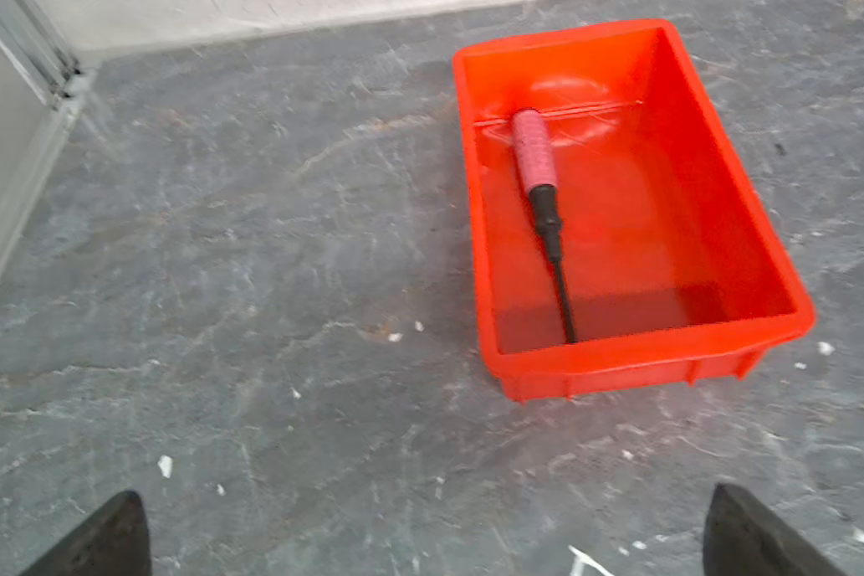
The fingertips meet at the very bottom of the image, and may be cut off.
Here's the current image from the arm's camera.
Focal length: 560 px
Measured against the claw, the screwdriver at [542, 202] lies right.
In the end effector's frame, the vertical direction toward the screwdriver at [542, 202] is down.
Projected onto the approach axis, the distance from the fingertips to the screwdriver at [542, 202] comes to 0.228 m.
